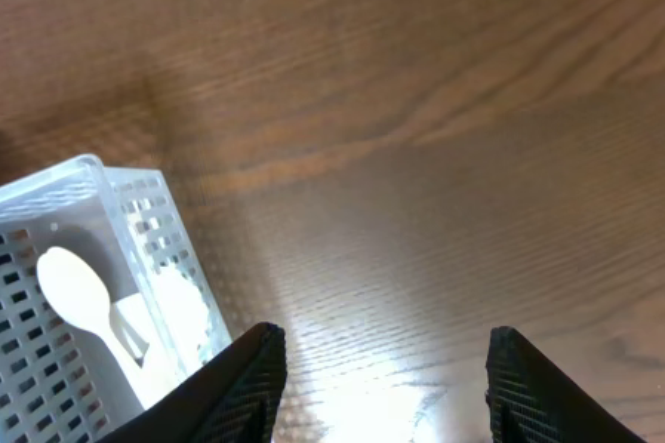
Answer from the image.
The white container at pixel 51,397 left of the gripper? yes
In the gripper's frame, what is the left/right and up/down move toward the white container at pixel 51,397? left: 22.0 cm and down: 18.6 cm
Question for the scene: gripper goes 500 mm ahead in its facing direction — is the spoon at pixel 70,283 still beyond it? no
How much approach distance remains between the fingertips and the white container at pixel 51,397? ~15.4 cm
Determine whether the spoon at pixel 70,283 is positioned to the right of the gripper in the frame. no
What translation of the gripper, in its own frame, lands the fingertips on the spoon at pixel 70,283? left: 22.1 cm, down: 13.0 cm and forward: 20.3 cm
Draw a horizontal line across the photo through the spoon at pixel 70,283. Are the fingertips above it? no
